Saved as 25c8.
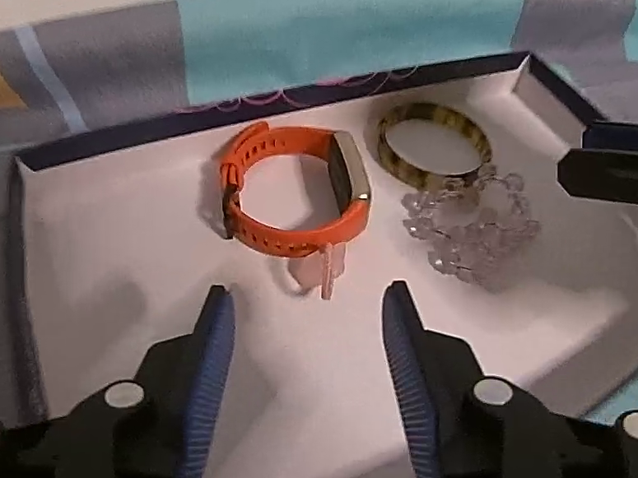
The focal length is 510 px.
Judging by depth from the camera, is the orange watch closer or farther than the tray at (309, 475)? Farther
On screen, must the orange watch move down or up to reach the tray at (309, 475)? Down
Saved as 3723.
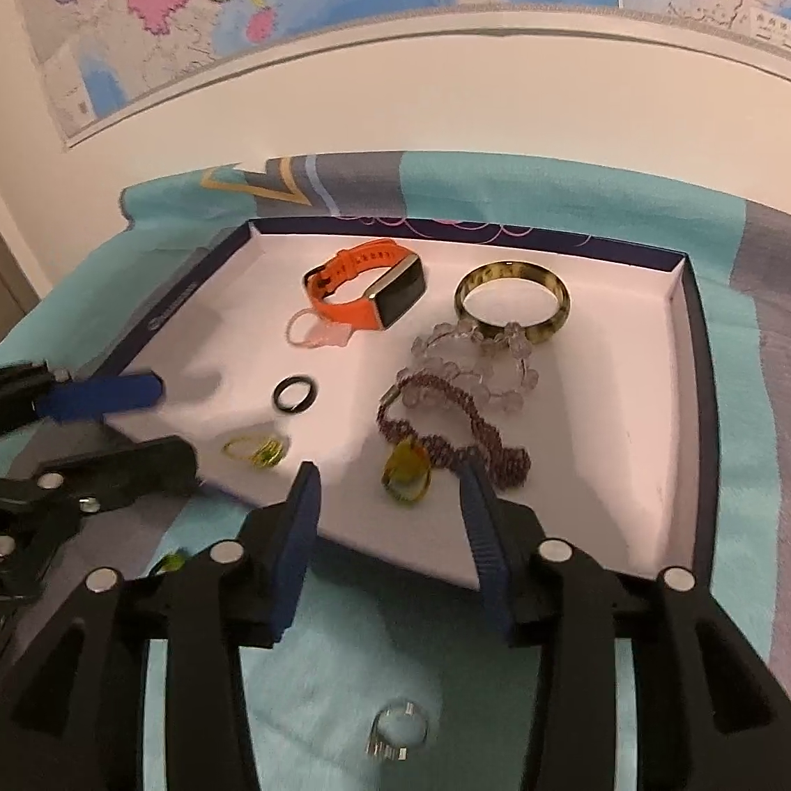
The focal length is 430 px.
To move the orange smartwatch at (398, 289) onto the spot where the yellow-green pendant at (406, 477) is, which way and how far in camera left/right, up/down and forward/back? 0.1 in to the right / 3.3 in down / 2.5 in back
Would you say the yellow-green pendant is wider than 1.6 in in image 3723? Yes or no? No
